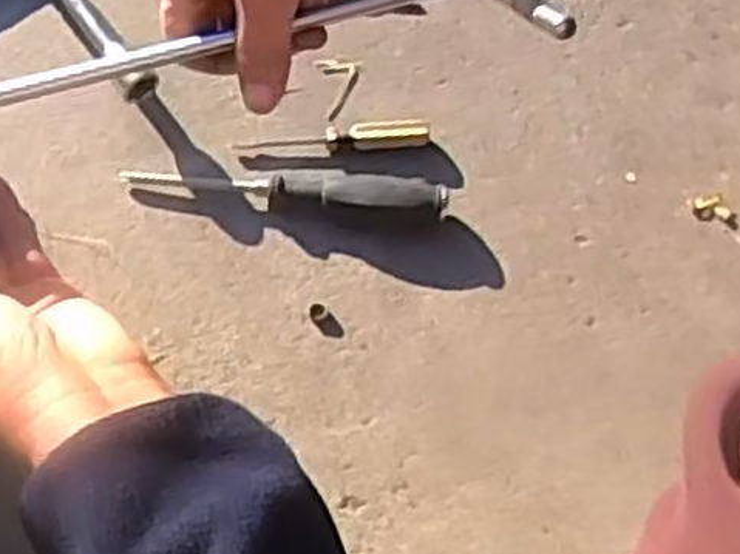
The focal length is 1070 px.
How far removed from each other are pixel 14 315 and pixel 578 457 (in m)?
0.343

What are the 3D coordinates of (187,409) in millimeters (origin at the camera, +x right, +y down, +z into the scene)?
(-62, 45, 362)

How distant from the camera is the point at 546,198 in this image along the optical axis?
2.126 feet

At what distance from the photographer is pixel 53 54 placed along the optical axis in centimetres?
66.2

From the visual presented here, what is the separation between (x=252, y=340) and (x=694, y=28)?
13.35 inches

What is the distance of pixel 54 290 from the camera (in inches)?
16.35

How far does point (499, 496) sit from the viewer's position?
60.1cm

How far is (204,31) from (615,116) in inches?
13.06

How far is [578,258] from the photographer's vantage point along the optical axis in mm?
638

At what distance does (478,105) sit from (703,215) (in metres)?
0.148

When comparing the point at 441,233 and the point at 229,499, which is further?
the point at 441,233

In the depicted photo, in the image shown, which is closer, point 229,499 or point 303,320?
point 229,499

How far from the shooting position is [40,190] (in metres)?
0.639

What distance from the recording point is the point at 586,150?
2.148 feet

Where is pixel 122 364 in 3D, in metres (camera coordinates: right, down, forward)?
(-0.087, 0.031, 0.375)

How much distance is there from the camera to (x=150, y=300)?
62.2cm

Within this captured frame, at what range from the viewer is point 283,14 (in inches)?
15.28

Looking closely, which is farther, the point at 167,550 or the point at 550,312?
the point at 550,312

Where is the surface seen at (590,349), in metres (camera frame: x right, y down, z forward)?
(0.125, 0.041, 0.624)

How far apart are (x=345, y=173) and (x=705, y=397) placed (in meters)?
0.363

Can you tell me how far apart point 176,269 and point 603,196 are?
0.259 metres
